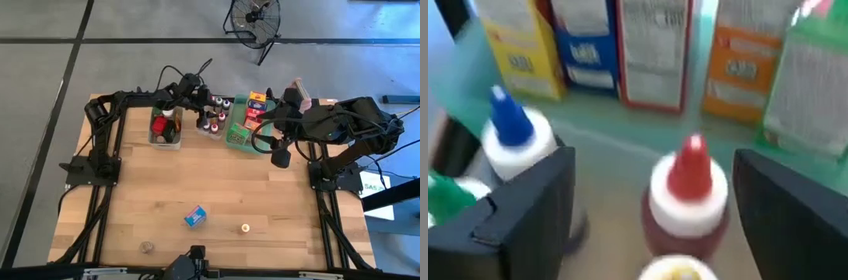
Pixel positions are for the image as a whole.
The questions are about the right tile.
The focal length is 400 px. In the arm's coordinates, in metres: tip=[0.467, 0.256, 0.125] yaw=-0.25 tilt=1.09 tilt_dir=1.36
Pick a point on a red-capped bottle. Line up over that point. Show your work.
Red-capped bottle: at (688, 198)
Spot straight below the gripper: (655, 226)
Error right in the picture ≈ 0.012 m
Error up in the picture ≈ 0.006 m
Picture right, in the arm's axes = (cos(yaw), sin(yaw)) = (cos(-0.25), sin(-0.25)) = (0.969, -0.247)
Picture up, in the arm's axes = (-sin(yaw), cos(yaw)) = (0.247, 0.969)
Move = error right × picture right + error up × picture up = 0.012 × (0.969, -0.247) + 0.006 × (0.247, 0.969) = (0.013, 0.003) m
Goal = tip + move = (0.467, 0.256) + (0.013, 0.003) = (0.480, 0.259) m
Length of the move = √(0.013² + 0.003²) = 0.013 m
Lined up already (within 0.02 m)? 0.013 < 0.02, so yes
